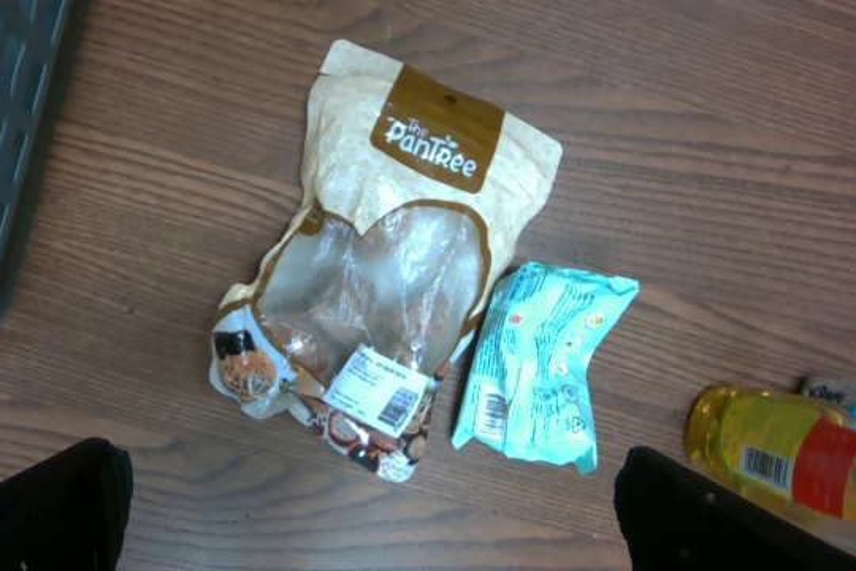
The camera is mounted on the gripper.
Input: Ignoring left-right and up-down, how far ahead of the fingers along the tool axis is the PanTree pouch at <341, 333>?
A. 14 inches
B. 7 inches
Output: B
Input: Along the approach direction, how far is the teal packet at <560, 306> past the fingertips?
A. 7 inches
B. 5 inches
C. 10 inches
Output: A
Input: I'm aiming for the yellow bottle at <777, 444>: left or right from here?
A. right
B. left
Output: A
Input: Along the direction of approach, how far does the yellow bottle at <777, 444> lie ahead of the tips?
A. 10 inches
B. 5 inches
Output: B
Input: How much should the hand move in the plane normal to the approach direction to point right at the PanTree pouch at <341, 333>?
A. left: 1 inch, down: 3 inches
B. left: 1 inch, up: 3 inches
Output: A
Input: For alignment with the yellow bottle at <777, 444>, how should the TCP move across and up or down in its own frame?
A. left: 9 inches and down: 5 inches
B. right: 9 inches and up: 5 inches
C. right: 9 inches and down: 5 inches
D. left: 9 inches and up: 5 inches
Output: C
